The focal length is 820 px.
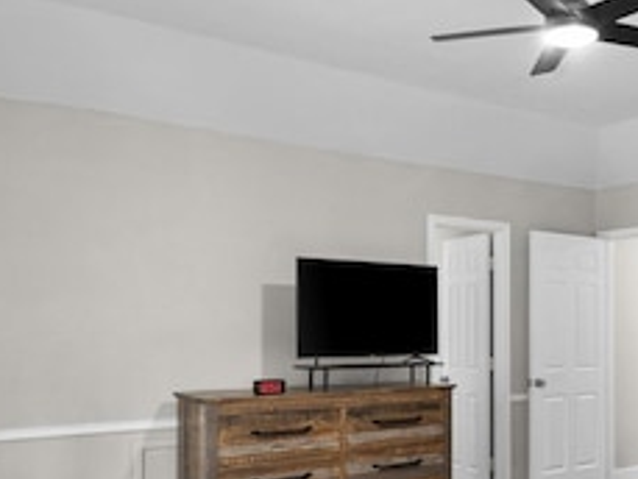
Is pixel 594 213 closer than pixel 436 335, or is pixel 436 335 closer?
pixel 436 335

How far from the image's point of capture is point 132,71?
4634mm

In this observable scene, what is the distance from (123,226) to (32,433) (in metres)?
1.09

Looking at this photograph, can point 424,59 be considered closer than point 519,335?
Yes

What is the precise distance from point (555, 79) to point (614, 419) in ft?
9.19

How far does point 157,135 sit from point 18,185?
70cm

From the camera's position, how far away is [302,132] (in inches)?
198

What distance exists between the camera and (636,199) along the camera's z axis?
572 centimetres

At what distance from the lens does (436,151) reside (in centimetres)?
543

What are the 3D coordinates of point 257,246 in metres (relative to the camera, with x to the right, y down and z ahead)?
(-0.30, 0.06, 4.87)

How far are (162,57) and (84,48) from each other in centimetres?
35

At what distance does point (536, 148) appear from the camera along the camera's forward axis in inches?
227

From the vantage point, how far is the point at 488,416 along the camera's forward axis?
5669mm

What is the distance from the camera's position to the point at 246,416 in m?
4.20

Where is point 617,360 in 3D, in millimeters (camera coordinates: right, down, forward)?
(2432, 971, 6411)

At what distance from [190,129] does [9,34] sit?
2.82 ft

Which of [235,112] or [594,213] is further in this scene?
[594,213]

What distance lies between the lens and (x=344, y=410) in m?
4.42

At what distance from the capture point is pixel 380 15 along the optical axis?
4187 mm

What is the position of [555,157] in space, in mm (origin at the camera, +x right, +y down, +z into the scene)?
(1695, -605, 5854)

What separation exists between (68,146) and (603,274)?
3.61 meters
